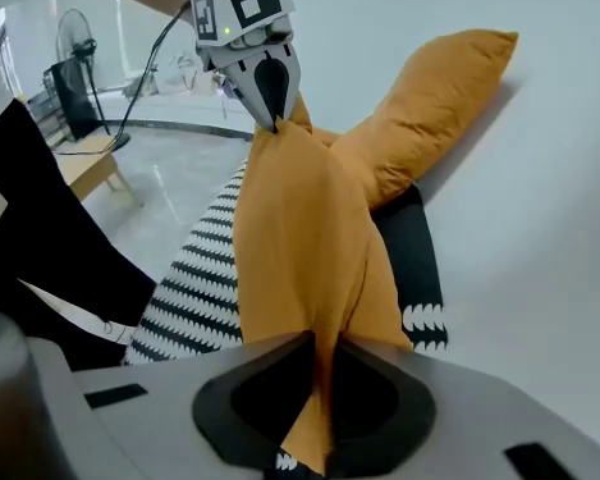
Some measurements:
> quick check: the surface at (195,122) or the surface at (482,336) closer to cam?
the surface at (482,336)
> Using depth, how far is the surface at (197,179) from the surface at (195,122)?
0.825 m
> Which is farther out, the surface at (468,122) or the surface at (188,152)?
the surface at (188,152)
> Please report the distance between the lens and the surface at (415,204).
0.459 m
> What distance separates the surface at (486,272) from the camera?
0.221 m
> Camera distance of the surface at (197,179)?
1.315 m
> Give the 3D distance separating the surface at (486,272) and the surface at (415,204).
0.281 m
